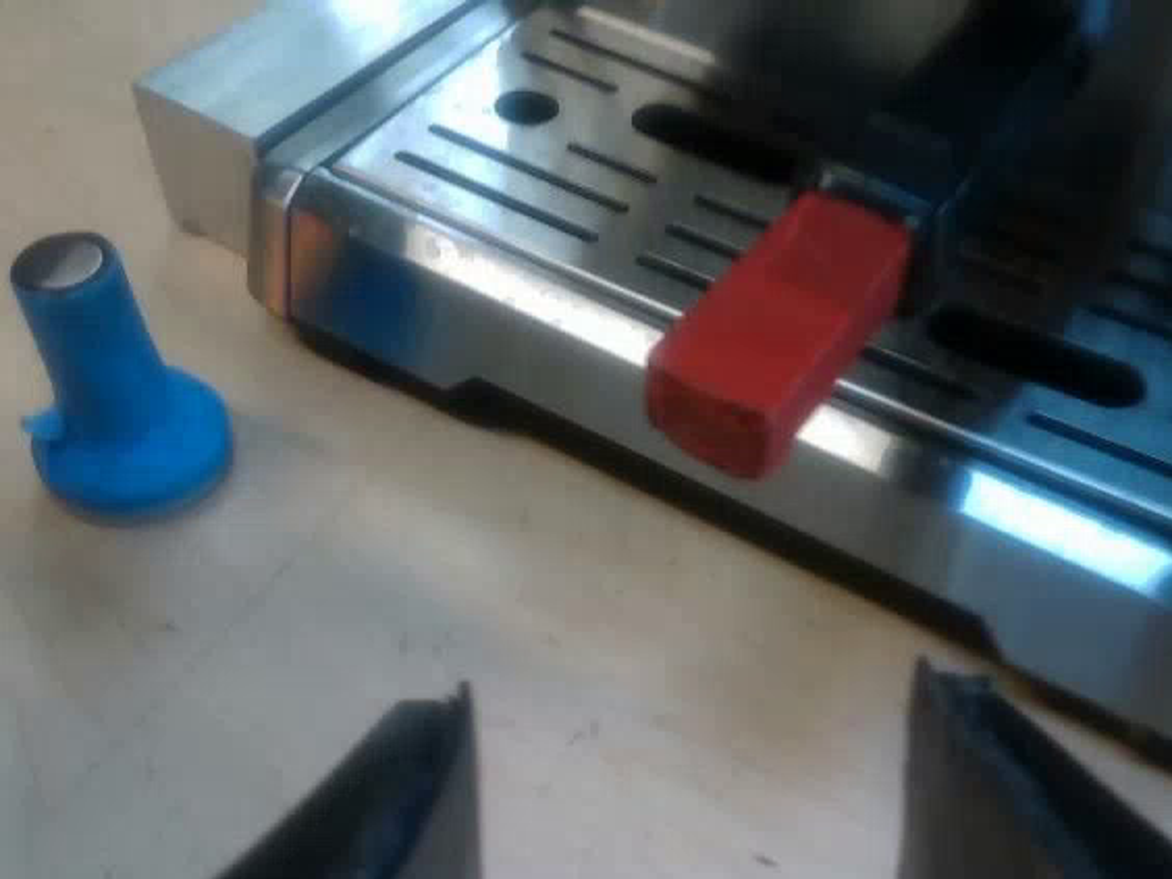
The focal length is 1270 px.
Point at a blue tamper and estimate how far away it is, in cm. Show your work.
Location: (104, 387)
Opposite edges: (10, 268), (180, 507)
Apparent size = √((180 - 10)² + (507 - 268)²) = 293 px
Physical size ≈ 7.6 cm
Depth = focal length × physical size / apparent size = 1270 × 7.6 / 293 = 32.9 cm
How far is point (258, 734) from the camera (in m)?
0.317
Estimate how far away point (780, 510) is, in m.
0.329
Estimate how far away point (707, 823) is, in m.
0.306
